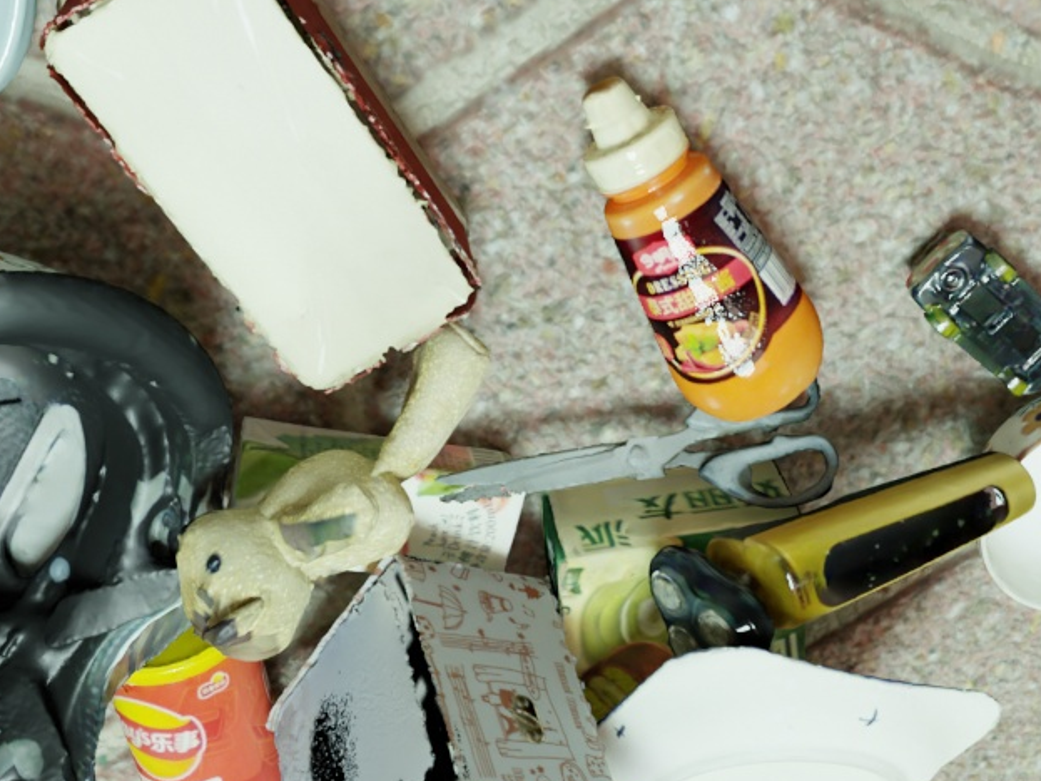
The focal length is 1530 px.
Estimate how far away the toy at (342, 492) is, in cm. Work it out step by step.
Edge pixels: (188, 619), (487, 357)
True span ≈ 15.4 cm
Span in pixels = √((487 − 188)² + (619 − 357)²) = 398 px
Depth = focal length × true span / span in pixels = 1530 × 15.4 / 398 = 59.2 cm
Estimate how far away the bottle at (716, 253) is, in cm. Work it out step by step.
Edge pixels: (611, 77), (779, 412)
True span ≈ 15.2 cm
Span in pixels = √((779 − 611)² + (412 − 77)²) = 375 px
Depth = focal length × true span / span in pixels = 1530 × 15.2 / 375 = 62.0 cm
